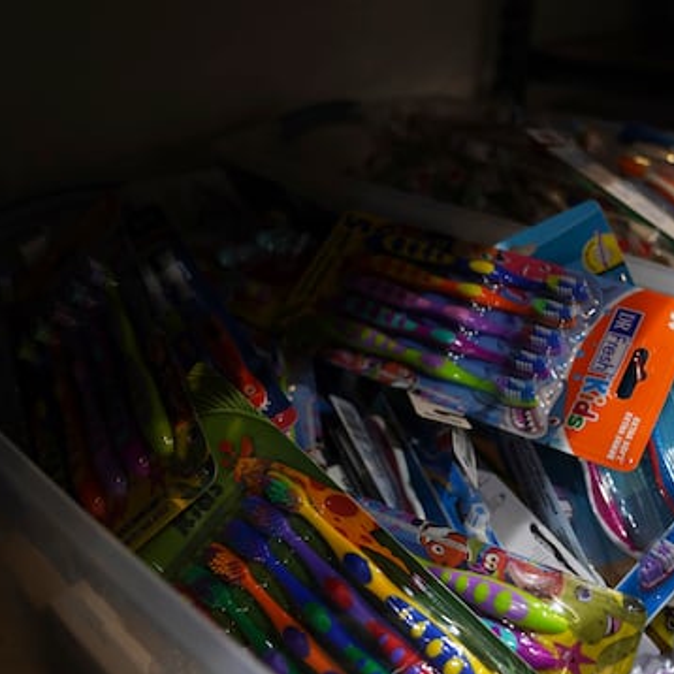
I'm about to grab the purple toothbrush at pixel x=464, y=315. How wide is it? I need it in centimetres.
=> 1.2 centimetres
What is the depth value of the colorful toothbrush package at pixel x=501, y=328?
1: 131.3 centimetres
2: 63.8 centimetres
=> 2: 63.8 centimetres
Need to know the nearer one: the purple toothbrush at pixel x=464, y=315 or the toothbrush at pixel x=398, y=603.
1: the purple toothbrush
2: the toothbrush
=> 2: the toothbrush
